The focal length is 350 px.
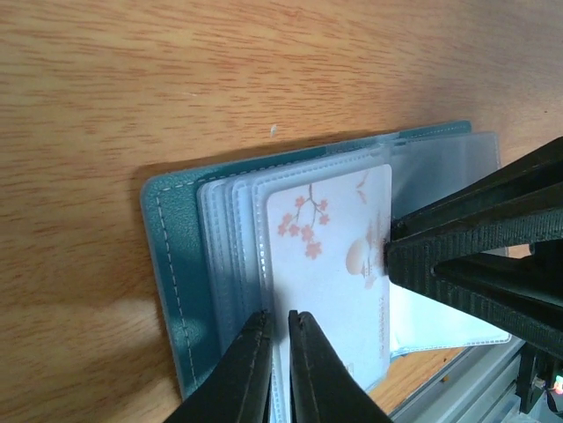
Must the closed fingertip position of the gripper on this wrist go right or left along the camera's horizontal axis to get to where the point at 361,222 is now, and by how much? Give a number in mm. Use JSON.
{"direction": "right", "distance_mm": 27}

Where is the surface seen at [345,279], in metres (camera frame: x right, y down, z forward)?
(0.022, 0.023, 0.114)

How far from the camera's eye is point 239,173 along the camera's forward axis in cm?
9.3

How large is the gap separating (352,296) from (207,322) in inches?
1.99

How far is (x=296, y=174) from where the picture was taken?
9.5cm

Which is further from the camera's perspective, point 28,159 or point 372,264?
point 372,264

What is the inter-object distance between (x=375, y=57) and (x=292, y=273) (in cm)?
8.1

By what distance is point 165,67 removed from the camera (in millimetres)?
78

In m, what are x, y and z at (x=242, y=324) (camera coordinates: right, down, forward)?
(-0.010, 0.032, 0.095)

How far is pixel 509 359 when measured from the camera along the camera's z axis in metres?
0.288

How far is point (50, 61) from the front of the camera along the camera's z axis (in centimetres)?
6.5

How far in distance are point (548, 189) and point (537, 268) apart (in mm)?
37

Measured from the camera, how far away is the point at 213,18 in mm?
83

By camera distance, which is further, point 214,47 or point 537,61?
point 537,61

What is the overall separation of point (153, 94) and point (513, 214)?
0.103m

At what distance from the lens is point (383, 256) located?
126mm

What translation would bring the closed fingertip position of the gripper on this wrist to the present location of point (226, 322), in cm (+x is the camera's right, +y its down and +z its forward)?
(-1.5, -0.3, -0.2)

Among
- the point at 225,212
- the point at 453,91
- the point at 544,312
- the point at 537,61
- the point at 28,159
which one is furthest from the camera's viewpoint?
the point at 537,61

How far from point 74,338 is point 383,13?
0.134m

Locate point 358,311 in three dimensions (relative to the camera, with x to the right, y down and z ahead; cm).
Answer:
(2.8, 3.6, 12.1)

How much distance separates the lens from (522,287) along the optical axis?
118 millimetres

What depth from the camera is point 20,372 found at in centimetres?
7.1

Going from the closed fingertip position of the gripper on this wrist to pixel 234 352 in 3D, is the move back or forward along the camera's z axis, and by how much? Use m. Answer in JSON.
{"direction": "back", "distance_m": 0.026}

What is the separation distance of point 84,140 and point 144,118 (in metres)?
0.014

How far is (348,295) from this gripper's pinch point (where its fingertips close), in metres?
0.031

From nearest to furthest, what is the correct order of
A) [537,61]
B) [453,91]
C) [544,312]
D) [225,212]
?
[225,212], [544,312], [453,91], [537,61]
